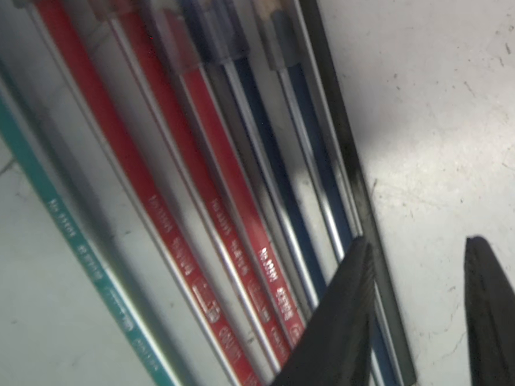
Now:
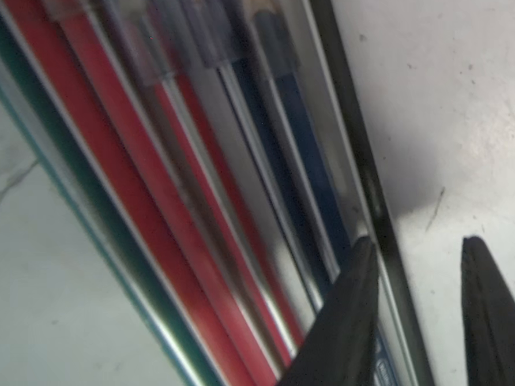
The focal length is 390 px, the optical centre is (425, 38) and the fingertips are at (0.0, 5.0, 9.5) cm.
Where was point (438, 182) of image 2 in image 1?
[371, 175]
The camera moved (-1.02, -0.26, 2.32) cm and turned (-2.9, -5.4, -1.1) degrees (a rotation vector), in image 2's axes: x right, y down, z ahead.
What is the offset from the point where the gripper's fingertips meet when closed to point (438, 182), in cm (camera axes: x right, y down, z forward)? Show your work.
Same point in image 1: (371, 175)
Lens distortion: small
Corrected for the turn = (371, 175) rotated by (2.9, 5.4, 1.1) degrees = (406, 151)
Shift in x = 406 - 438 = -32 px
Pixels from centre = 406 - 425 = -19 px
Depth = (focal length × move right - pixels from centre × move ahead) / shift = (390 × (-1.02) - (-19) × 2.32) / (-32) = (-397.8 - (-44.08)) / (-32) = -353.72 / (-32) = 11.1 cm
Right of the camera ≈ 0.4 cm
Down from the camera ≈ 3.8 cm
Offset = (right, down, depth) - fingertips = (0.4, 3.8, 11.1) - (0.0, 5.0, 9.5) = (0.4, -1.2, 1.6) cm
Is that point where the fingertips would close? no
